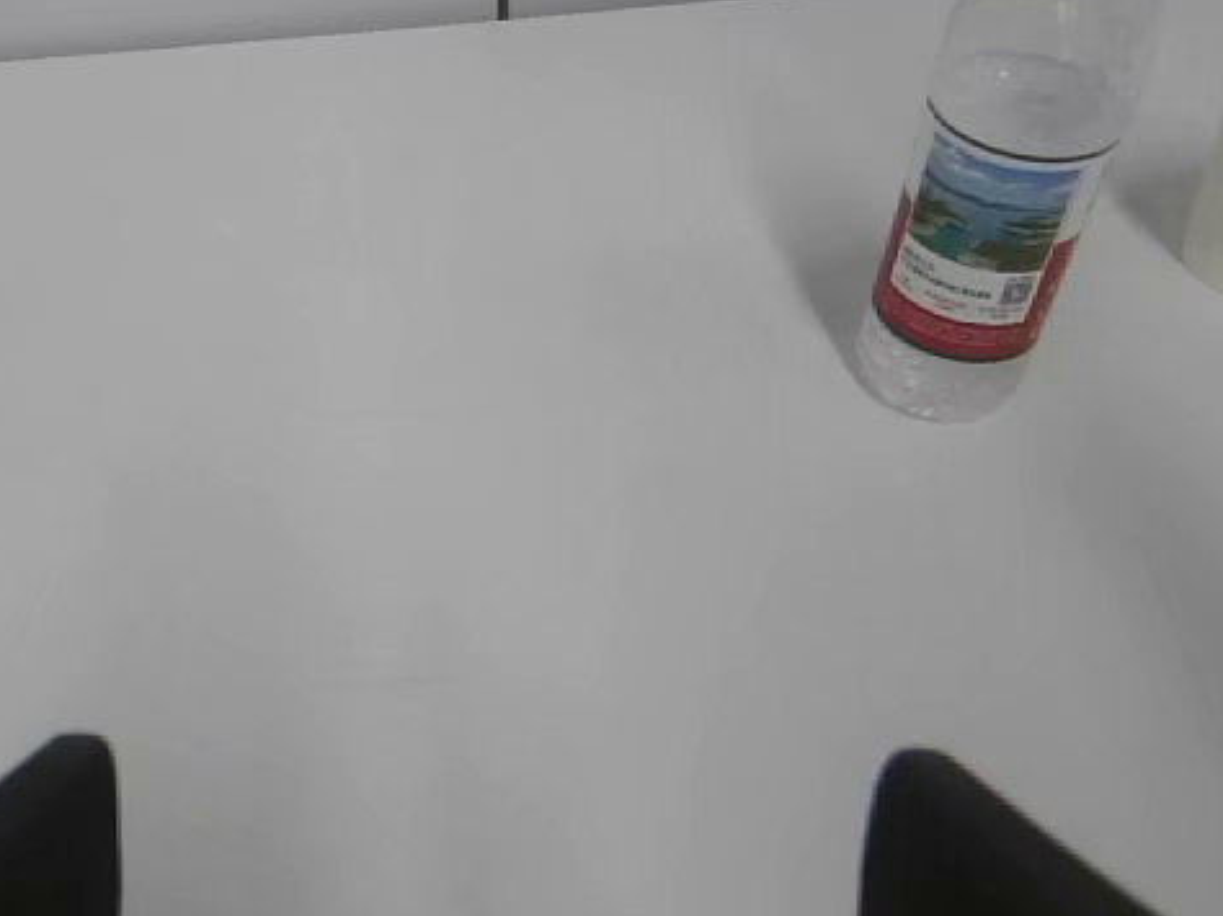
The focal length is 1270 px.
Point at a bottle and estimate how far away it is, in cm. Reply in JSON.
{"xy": [1043, 58], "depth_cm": 38.3}
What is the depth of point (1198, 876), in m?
0.363
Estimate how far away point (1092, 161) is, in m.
0.393
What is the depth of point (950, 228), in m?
0.425
